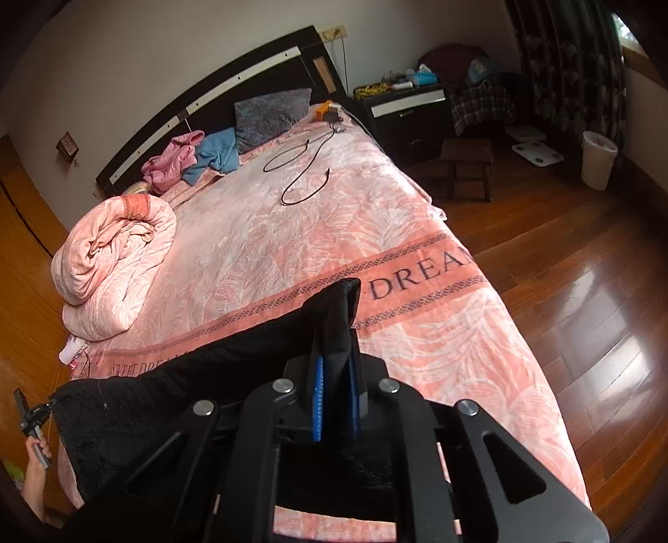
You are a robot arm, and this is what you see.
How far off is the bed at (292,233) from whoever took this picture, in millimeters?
569 mm
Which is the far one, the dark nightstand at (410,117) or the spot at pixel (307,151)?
the dark nightstand at (410,117)
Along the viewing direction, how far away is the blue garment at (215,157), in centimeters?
114.9 cm
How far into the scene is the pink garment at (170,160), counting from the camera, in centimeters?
120.3 cm
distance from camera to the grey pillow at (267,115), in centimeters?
117.0 cm
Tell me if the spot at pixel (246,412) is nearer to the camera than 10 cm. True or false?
true
